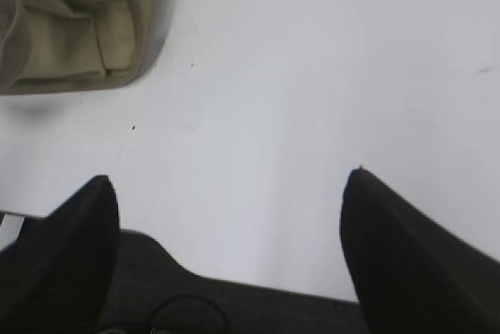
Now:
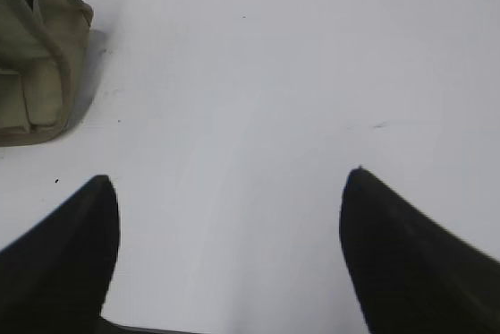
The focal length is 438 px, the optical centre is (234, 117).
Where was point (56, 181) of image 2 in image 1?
[133, 128]
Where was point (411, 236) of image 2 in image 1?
on the gripper
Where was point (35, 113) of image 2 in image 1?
[109, 57]
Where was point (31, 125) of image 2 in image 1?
[106, 70]
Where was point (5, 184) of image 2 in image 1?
[85, 129]
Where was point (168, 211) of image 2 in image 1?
[247, 163]
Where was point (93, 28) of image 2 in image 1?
out of view
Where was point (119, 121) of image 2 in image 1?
[193, 65]
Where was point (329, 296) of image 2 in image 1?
hidden
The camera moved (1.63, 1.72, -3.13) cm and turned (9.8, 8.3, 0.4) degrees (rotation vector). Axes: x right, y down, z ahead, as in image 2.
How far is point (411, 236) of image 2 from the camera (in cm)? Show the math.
Same point in image 1: it moves with the camera, so can't triangulate
Depth by eye ≈ 8.5 cm
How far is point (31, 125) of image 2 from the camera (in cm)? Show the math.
Same point in image 1: (106, 70)
Lens distortion: small
Without the rotation = (106, 70) rotated by (-9.8, -8.3, -0.4) degrees = (34, 146)
Shift in y = 146 − 125 = 21 px
Pixels from centre = 146 − 117 = 29 px
Depth = (focal length × move down − pixels from centre × move ahead) / shift = (438 × 1.72 − 29 × (-3.13)) / 21 = (753.36 − (-90.77)) / 21 = 844.13 / 21 = 40.2 cm
